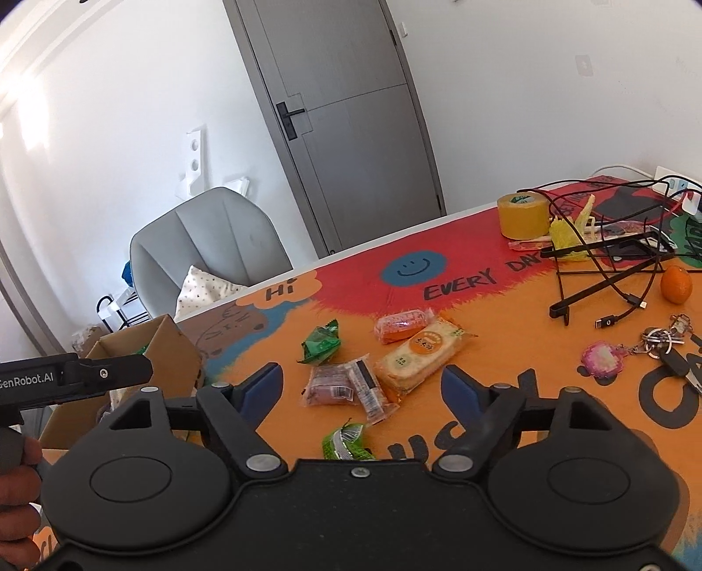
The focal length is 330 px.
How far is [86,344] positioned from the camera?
1833 mm

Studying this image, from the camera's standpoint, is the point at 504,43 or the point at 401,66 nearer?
the point at 504,43

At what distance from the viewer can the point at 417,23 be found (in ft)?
3.86

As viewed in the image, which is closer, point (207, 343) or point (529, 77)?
point (207, 343)

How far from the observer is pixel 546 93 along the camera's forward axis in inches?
26.74

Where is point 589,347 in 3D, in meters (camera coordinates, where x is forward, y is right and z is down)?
(0.246, 0.211, 0.053)

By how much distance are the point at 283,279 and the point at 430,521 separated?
54.3cm

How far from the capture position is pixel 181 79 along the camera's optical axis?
4.569 feet

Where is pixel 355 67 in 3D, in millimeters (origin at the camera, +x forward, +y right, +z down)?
(1548, -31, -1252)

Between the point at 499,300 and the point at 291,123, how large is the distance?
1.70m

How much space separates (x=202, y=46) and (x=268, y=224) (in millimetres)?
1398

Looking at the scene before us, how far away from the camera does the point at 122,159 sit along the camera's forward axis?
60.15 inches

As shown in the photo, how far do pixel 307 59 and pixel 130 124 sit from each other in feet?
3.75

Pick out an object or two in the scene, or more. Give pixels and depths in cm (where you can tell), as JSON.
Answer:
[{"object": "purple packet", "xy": [329, 389], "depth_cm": 28.4}, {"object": "clear-wrapped bar", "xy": [371, 391]}, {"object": "mat", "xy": [505, 352], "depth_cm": 28.4}, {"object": "green packet", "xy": [323, 343], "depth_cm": 33.0}, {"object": "cracker pack", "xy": [421, 356], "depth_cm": 28.4}]

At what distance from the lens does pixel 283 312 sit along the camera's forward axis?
1.535ft

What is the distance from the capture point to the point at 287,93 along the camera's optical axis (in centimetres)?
156.3

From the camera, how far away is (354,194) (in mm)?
1919

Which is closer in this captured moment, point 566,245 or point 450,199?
point 566,245
